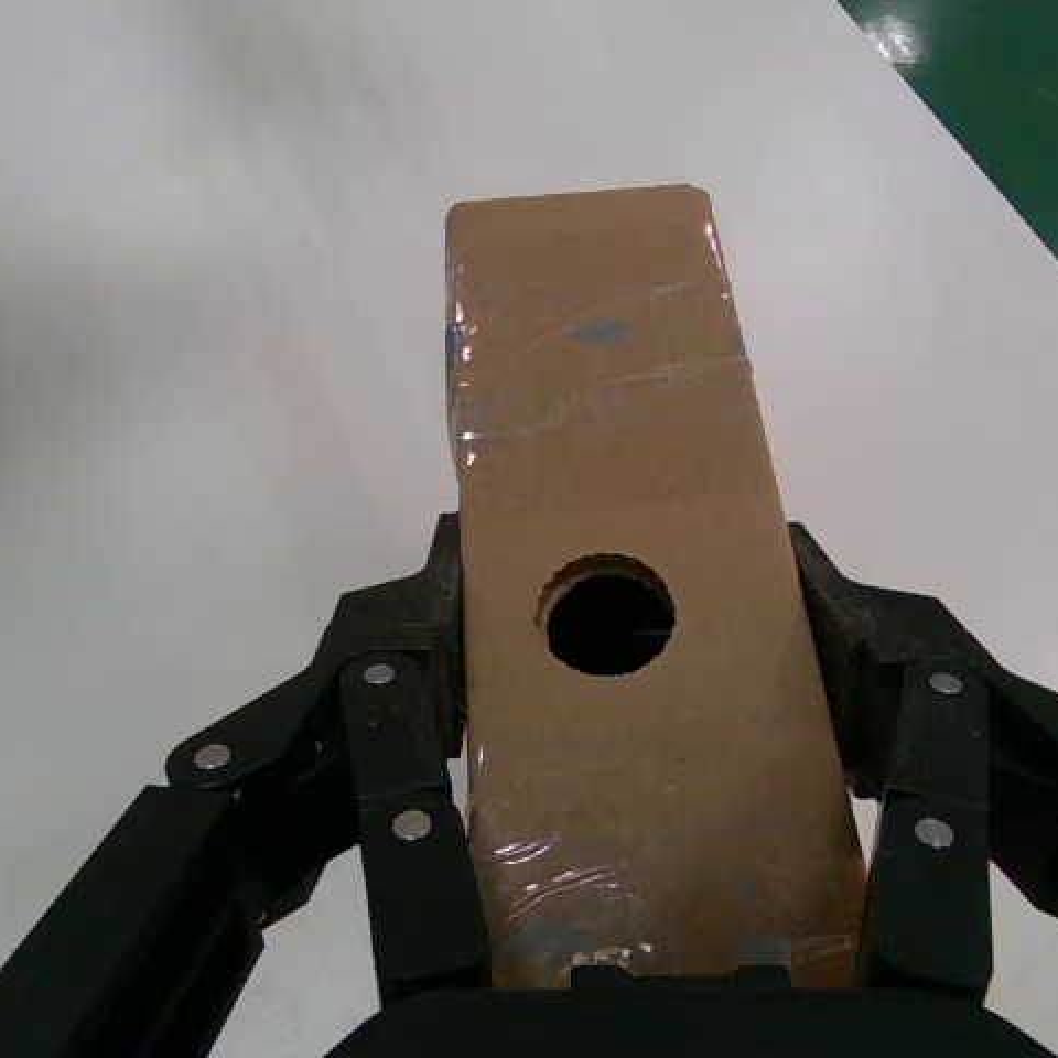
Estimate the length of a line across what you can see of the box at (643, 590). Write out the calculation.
True size: about 4.8 cm
Opposite edges: (467, 600), (797, 583)
Apparent size = sqrt((797 - 467)^2 + (600 - 583)^2) = 330 px
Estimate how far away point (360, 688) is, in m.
0.11
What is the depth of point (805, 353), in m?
0.44
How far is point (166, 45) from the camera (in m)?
0.56
